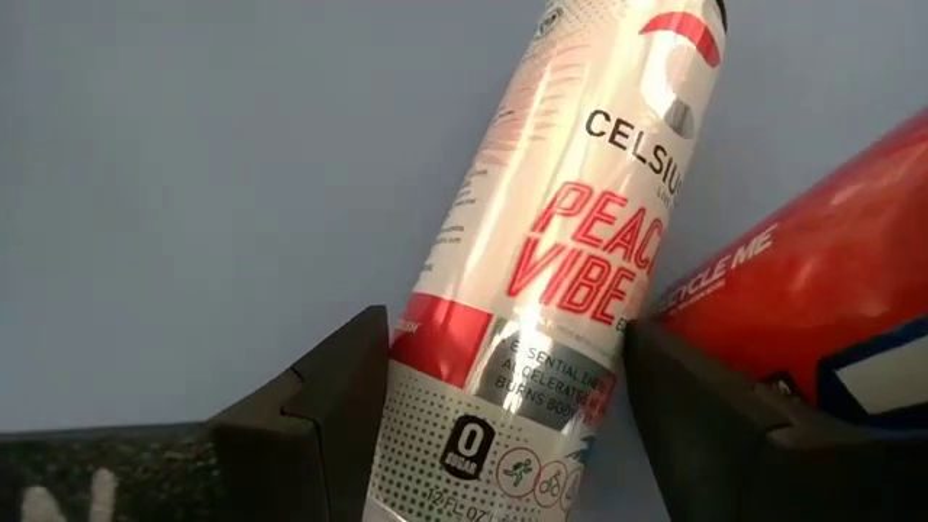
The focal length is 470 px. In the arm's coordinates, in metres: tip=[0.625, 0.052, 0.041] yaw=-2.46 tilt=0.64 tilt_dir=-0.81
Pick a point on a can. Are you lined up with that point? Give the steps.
Can: at (527, 297)
Spot straight below the gripper: (514, 344)
Error right in the image ≈ 0.002 m
Error up in the image ≈ 0.007 m
Image right, in the arm's axes = (cos(yaw), sin(yaw)) = (cos(-2.46), sin(-2.46)) = (-0.777, -0.630)
Image up, in the arm's axes = (-sin(yaw), cos(yaw)) = (0.630, -0.777)
Move = error right × image right + error up × image up = 0.002 × (-0.777, -0.630) + 0.007 × (0.630, -0.777) = (0.003, -0.007) m
Target = tip + move = (0.625, 0.052) + (0.003, -0.007) = (0.628, 0.045) m
Length of the move = √(0.003² + (-0.007)²) = 0.008 m
Lined up (within 0.02 m)? 0.008 < 0.02, so yes
